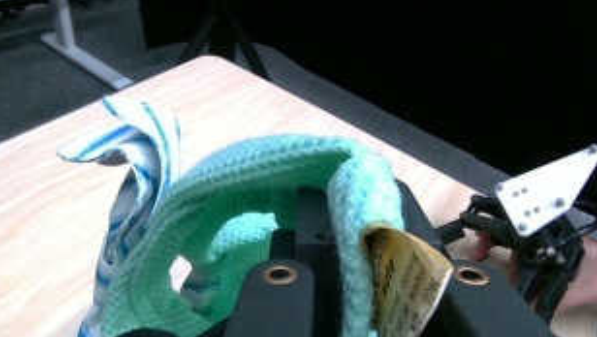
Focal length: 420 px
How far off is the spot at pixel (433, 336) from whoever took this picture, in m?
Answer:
0.071m.
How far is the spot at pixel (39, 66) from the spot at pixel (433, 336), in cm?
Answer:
196.8cm.
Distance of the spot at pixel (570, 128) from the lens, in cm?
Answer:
108.7cm.
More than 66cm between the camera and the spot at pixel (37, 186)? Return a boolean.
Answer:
False
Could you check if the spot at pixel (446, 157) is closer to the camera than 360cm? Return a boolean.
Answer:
True
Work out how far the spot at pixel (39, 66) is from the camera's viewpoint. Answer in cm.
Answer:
168.8cm.
